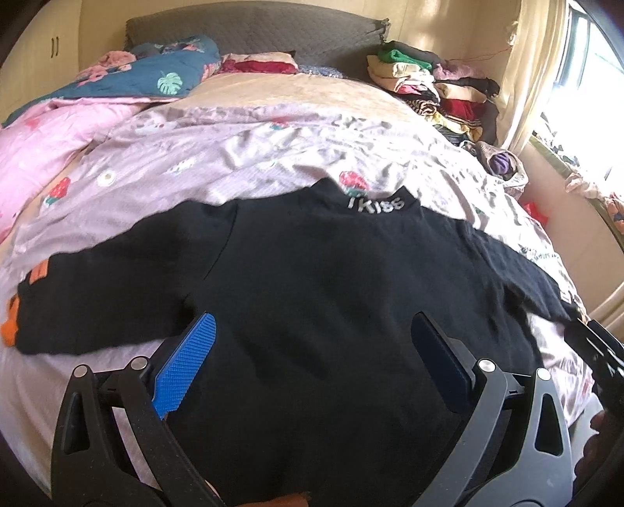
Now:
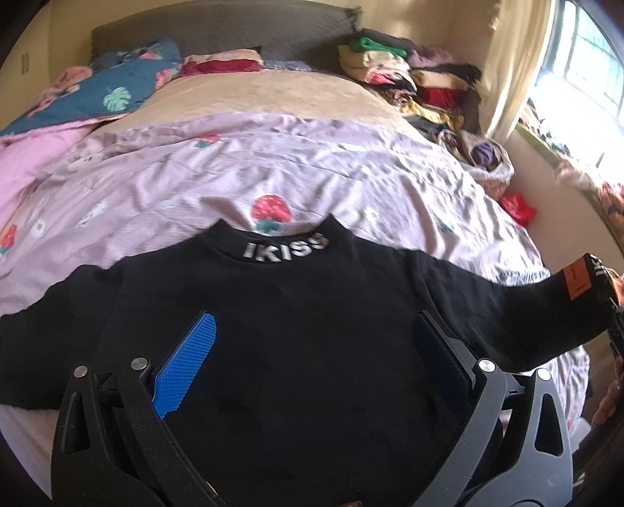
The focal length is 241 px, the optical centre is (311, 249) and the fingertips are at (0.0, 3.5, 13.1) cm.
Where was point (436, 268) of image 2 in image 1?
[477, 234]
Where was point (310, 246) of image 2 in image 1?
[392, 206]
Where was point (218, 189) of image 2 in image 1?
[307, 161]
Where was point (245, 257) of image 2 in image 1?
[350, 207]
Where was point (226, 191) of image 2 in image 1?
[314, 163]
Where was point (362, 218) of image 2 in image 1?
[420, 196]
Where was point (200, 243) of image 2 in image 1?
[313, 194]
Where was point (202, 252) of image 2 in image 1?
[315, 200]
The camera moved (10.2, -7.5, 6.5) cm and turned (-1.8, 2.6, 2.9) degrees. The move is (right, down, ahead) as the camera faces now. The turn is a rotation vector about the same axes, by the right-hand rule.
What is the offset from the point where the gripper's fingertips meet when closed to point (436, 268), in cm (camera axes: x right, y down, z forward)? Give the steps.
Match in image 1: (477, 234)
Lens distortion: too large to triangulate
Depth by eye ≈ 28.6 cm
Right of the camera ≈ 16.4 cm
Down from the camera ≈ 2.6 cm
From the fingertips = (right, down, depth) − fingertips = (16.4, 2.6, 28.6) − (0.0, 3.5, 13.1) = (16.4, -0.9, 15.5) cm
Between the fingers? no
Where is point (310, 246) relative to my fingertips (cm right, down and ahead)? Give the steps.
Match in image 1: (392, 206)
Lens distortion: too large to triangulate
Depth by eye ≈ 27.5 cm
Right of the camera = (x − centre x) × depth / focal length = (310 − 311) × 27.5 / 241 = -0.1 cm
Down from the camera = (y − centre y) × depth / focal length = (246 − 249) × 27.5 / 241 = -0.3 cm
From the fingertips = (right, down, depth) − fingertips = (-0.1, -0.3, 27.5) − (0.0, 3.5, 13.1) = (-0.1, -3.8, 14.4) cm
Between the fingers? no
